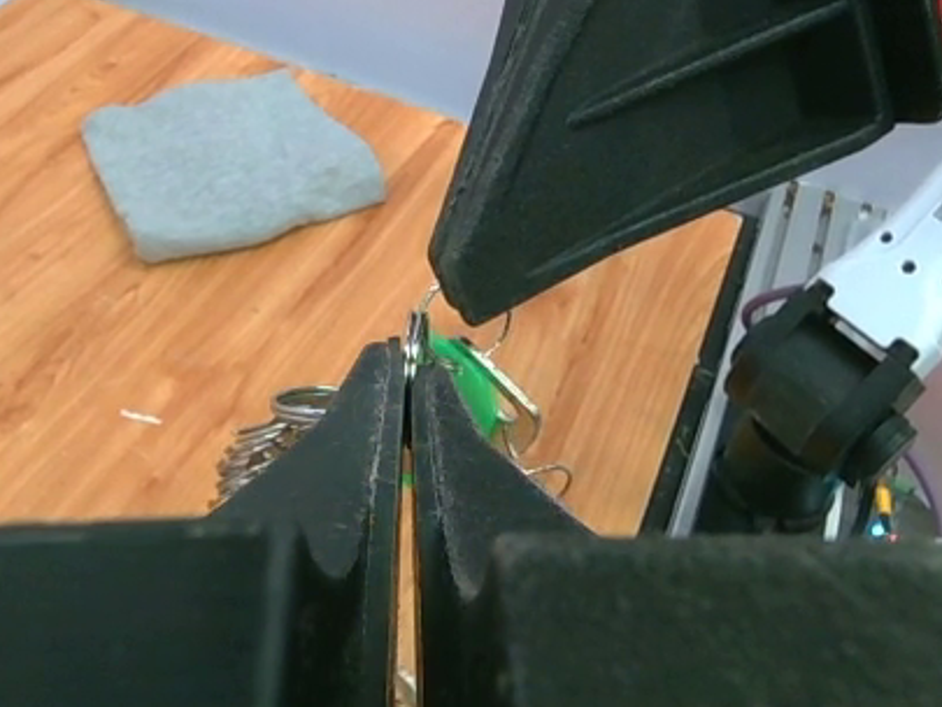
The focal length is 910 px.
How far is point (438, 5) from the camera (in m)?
0.796
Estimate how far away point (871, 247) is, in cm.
43.8
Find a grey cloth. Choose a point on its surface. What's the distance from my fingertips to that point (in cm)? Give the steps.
Where the fingertips would meet: at (407, 377), depth ≈ 14.9 cm
Grey cloth: at (215, 163), depth ≈ 69.1 cm
Forward = object depth - fingertip depth = 69.1 - 14.9 = 54.2 cm
Right of the fingertips ≈ -14.9 cm
Down from the fingertips ≈ -9.5 cm
Distance = √(forward² + right² + down²) = √(54.2² + (-14.9)² + (-9.5)²) = 57.0 cm
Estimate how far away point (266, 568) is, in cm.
3.6
